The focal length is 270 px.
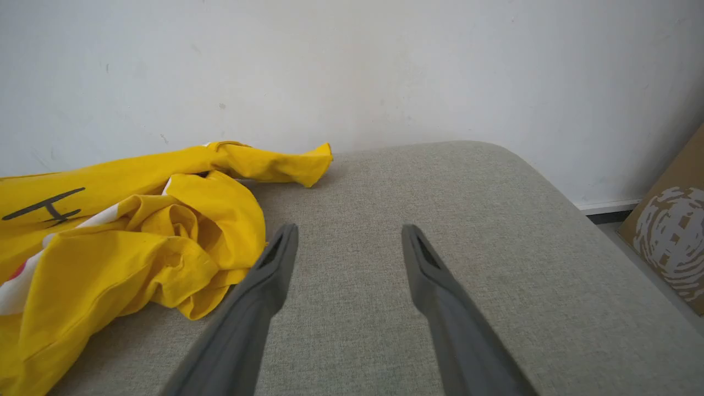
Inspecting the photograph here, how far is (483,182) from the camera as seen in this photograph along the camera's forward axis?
0.316 m

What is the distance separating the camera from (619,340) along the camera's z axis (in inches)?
6.85

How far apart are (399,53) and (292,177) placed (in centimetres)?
26.4

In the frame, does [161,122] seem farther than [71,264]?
Yes

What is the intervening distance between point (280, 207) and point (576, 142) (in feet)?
1.942

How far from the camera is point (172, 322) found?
0.192 meters

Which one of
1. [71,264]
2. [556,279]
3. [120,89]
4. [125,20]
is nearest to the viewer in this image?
[71,264]

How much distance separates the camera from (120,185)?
237 mm

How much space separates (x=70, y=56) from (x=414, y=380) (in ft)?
1.971

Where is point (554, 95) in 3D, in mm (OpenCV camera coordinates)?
(361, -177, 466)

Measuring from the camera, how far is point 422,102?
0.463m

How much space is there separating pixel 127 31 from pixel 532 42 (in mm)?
598

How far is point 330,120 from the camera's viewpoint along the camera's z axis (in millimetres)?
476

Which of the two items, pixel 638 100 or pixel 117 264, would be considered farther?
pixel 638 100

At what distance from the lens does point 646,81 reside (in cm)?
45.4

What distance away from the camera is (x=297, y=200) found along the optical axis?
0.297m

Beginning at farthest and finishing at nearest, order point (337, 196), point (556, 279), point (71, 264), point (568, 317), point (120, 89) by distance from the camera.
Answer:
point (120, 89) > point (337, 196) > point (556, 279) > point (568, 317) > point (71, 264)

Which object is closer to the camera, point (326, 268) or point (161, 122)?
point (326, 268)

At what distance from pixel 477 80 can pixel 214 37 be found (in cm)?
41.0

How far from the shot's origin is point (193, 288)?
0.186 metres

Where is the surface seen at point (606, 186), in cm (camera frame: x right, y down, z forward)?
(59.6, -2.4, 60.7)

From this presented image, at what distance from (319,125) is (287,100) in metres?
0.066

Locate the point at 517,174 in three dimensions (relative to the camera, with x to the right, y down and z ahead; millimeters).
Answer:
(209, -27, 333)
